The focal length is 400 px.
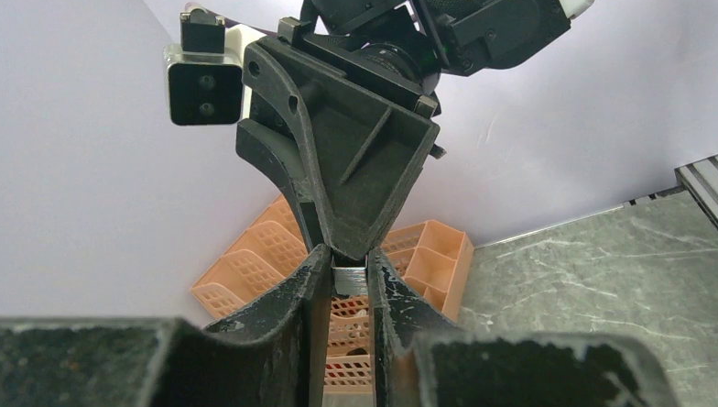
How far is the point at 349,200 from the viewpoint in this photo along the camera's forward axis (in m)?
0.158

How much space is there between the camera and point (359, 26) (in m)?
0.245

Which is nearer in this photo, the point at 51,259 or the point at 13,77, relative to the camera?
the point at 51,259

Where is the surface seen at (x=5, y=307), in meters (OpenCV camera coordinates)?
(-0.415, 0.122, 0.467)

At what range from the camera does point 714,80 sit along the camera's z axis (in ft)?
1.860

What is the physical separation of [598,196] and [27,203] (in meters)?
0.891

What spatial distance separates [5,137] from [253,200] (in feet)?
1.306

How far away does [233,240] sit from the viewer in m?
0.760

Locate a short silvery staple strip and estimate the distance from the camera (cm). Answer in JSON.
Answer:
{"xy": [350, 280], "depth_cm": 14.7}

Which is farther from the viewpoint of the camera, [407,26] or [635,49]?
[635,49]

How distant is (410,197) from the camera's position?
0.822 m

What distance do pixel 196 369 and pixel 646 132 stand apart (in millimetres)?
778

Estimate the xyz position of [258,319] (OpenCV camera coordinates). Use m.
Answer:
(-0.021, 0.024, 0.081)

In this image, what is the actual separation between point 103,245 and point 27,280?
0.098 metres

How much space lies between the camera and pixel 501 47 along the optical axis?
0.808ft

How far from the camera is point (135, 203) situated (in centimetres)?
63.0

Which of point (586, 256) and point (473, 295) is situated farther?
point (473, 295)

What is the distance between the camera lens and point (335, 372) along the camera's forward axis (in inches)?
24.80
